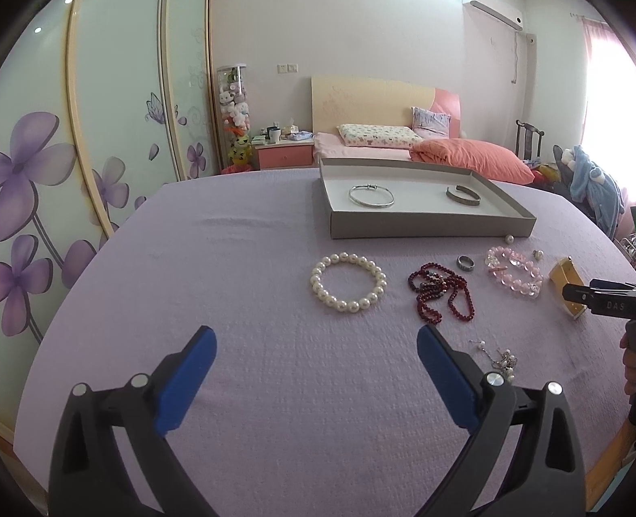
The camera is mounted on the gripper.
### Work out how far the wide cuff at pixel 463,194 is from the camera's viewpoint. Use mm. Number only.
386

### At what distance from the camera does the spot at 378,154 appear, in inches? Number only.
62.5

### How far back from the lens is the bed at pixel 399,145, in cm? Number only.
169.8

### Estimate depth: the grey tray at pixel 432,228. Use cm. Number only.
27.3

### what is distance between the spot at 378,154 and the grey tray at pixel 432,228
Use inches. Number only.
59.5

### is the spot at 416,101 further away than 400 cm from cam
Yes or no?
No

